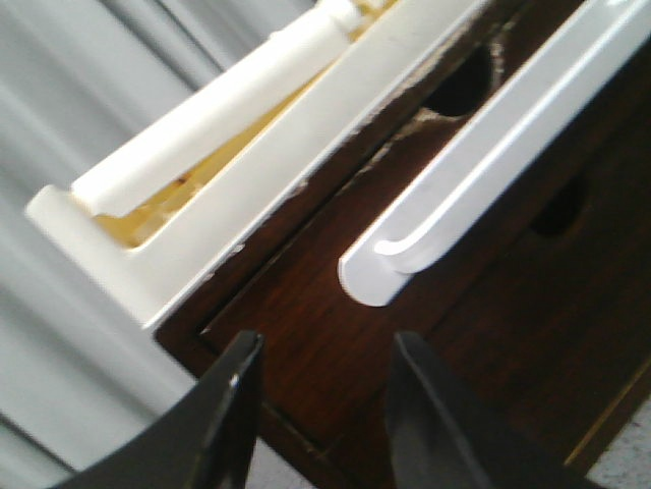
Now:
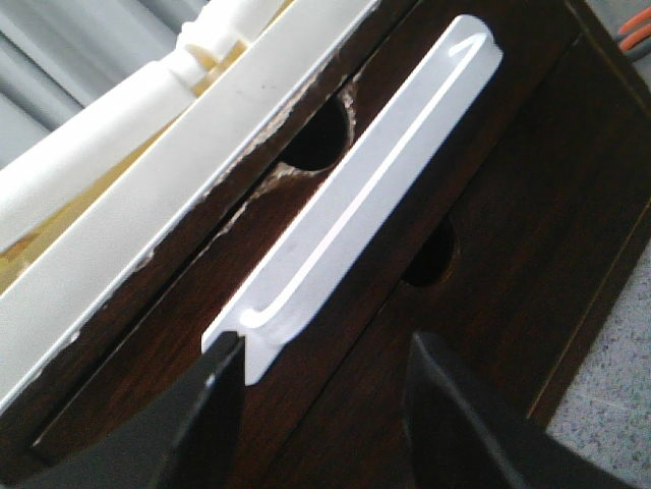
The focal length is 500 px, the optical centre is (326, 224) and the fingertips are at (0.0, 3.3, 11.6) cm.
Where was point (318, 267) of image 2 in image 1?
[456, 206]
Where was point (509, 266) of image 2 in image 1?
[641, 224]
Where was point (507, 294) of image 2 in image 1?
[635, 252]
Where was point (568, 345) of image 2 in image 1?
out of view
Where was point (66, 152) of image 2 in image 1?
[238, 89]
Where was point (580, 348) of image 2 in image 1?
out of view
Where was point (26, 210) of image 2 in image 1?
[206, 137]
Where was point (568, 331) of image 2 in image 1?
out of view
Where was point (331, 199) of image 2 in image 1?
[470, 144]
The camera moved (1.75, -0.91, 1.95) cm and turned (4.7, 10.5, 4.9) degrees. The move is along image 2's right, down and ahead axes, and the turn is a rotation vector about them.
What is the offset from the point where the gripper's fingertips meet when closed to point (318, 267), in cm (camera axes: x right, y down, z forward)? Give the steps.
Same point in image 1: (456, 206)
Lens distortion: small
Without the rotation = (456, 206) rotated by (-4.7, -10.5, -4.9) degrees = (361, 240)
Parallax in x = 361 - 318 = 43 px
Pixels from centre = 361 - 326 = 35 px
Depth = (focal length * move right - pixels from centre * move ahead) / parallax = (500 * 1.75 - 35 * 1.95) / 43 = (875 - 68.25) / 43 = 806.75 / 43 = 18.8 cm
Right of the camera = (x - centre x) * depth / focal length = (318 - 326) * 18.8 / 500 = -0.3 cm
Down from the camera = (y - centre y) * depth / focal length = (267 - 224) * 18.8 / 500 = 1.6 cm
Offset = (right, down, depth) - fingertips = (-0.3, 1.6, 18.8) - (0.0, 3.3, 11.6) = (-0.3, -1.7, 7.2) cm
Between the fingers? no
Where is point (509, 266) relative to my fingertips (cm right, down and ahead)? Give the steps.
Same point in image 1: (641, 224)
Lens distortion: small, but the shift is too small to rely on once the turn is undone
Depth ≈ 26.0 cm
Right of the camera = (x - centre x) * depth / focal length = (509 - 326) * 26.0 / 500 = 9.5 cm
Down from the camera = (y - centre y) * depth / focal length = (266 - 224) * 26.0 / 500 = 2.2 cm
Offset = (right, down, depth) - fingertips = (9.5, 2.2, 26.0) - (0.0, 3.3, 11.6) = (9.5, -1.1, 14.4) cm
Between the fingers? no
